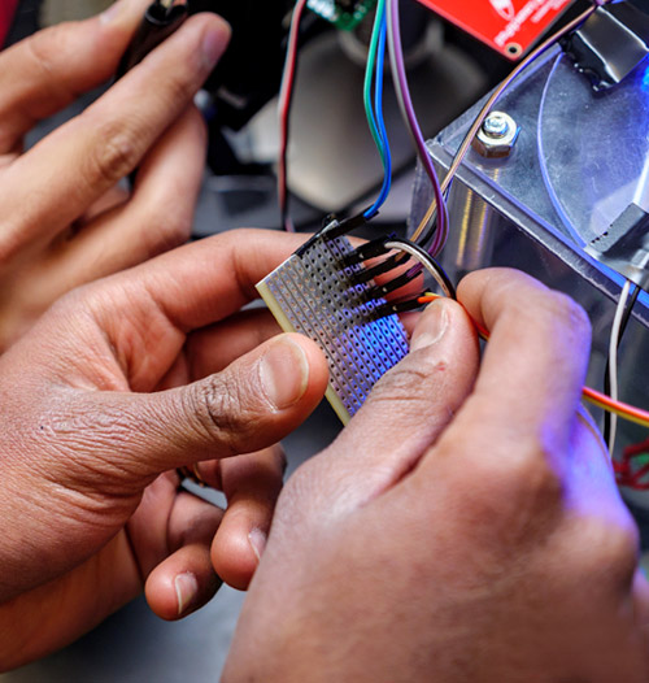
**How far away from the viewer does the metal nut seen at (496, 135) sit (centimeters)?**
28.2

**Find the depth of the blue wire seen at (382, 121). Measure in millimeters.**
300

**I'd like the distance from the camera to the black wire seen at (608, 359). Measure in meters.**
0.268

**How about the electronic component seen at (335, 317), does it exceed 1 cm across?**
Yes.

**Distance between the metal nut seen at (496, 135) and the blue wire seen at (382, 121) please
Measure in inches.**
1.4

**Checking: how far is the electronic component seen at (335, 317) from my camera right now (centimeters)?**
29.0

